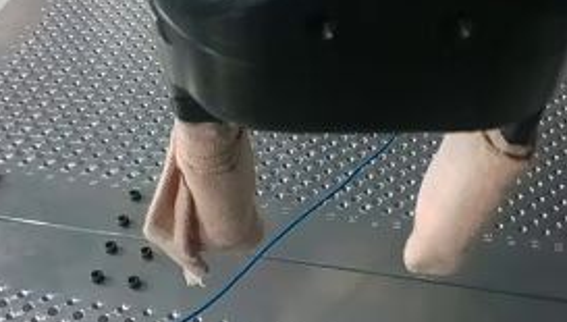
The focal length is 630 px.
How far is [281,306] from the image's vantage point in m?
0.49

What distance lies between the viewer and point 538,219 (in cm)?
56.4

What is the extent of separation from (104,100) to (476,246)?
15.81 inches

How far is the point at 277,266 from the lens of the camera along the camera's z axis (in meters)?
0.52

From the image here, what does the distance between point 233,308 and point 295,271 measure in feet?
0.20

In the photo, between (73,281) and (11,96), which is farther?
(11,96)

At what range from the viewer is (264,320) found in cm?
48.4

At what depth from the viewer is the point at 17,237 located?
1.767ft

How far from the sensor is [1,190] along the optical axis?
22.75 inches

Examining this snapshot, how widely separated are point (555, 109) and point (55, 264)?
20.61 inches

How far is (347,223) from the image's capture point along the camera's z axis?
0.56 meters

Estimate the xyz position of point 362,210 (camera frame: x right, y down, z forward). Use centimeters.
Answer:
(7.2, 4.5, 57.0)

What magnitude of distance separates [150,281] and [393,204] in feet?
0.74

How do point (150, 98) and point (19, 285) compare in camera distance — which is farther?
point (150, 98)

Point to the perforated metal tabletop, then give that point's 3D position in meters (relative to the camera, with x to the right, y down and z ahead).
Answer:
[13,131], at (-0.265, -0.028, 0.633)

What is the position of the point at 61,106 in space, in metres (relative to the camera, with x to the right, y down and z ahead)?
(-0.228, -0.055, 0.662)

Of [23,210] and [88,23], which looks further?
[88,23]

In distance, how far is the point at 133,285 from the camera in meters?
0.50

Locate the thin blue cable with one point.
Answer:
(264, 252)
